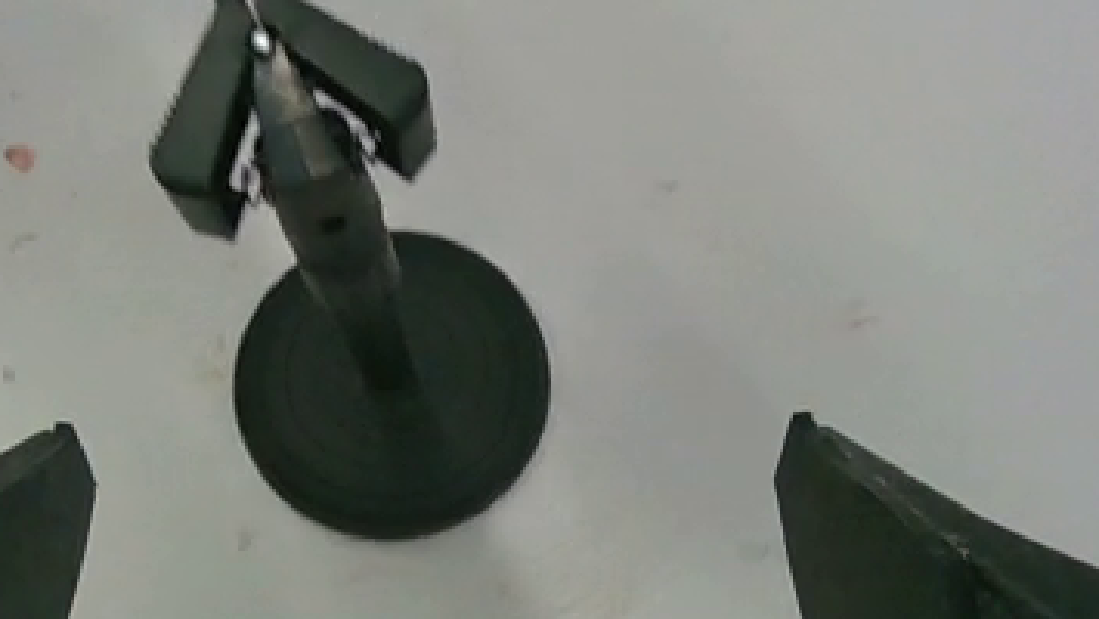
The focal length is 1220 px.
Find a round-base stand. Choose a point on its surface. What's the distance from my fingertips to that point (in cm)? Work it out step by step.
Where the fingertips would meet: at (432, 458), depth ≈ 14.9 cm
Round-base stand: at (400, 462), depth ≈ 41.5 cm
Forward = object depth - fingertip depth = 41.5 - 14.9 = 26.6 cm
Right of the fingertips ≈ -2.2 cm
Down from the fingertips ≈ 3.7 cm
Total distance = √(forward² + right² + down²) = √(26.6² + (-2.2)² + 3.7²) = 26.9 cm
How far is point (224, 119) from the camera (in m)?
0.217
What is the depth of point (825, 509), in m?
0.130
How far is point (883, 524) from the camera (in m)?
0.111
